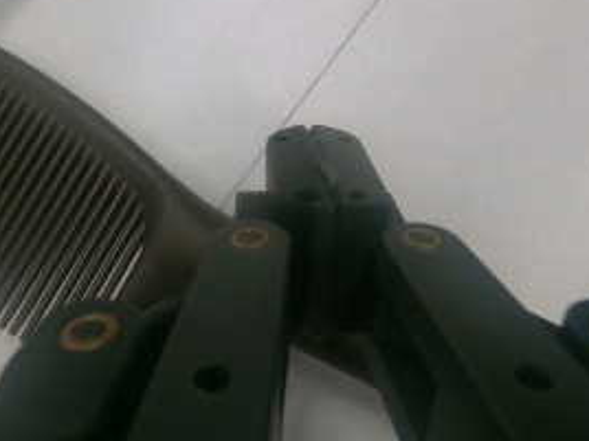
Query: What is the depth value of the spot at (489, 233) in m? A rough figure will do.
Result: 0.13 metres
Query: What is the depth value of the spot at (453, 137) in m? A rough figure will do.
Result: 0.13 metres
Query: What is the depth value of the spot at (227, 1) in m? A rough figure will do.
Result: 0.12 metres
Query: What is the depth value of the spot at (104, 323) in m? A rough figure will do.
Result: 0.06 metres
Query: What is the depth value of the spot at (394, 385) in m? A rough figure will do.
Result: 0.08 metres
